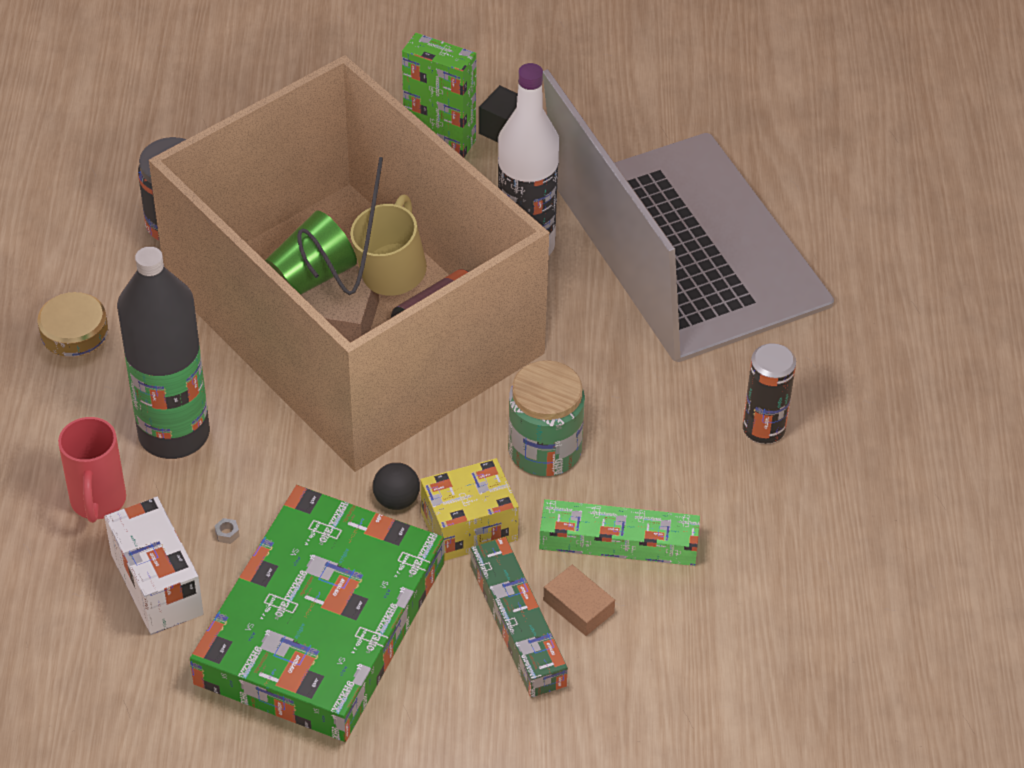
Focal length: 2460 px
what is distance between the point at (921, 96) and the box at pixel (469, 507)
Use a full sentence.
Taking depth into account, the point at (921, 96) and the box at pixel (469, 507) are 0.99 metres apart.
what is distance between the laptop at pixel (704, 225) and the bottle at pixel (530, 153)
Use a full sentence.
Taking depth into account, the laptop at pixel (704, 225) and the bottle at pixel (530, 153) are 0.30 metres apart.
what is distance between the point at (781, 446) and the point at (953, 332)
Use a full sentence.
Taking depth into account, the point at (781, 446) and the point at (953, 332) are 0.30 metres apart.
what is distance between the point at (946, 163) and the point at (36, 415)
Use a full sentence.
Taking depth into account, the point at (946, 163) and the point at (36, 415) are 1.26 metres apart.
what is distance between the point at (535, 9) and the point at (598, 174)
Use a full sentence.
Taking depth into account, the point at (535, 9) and the point at (598, 174) are 0.53 metres apart.
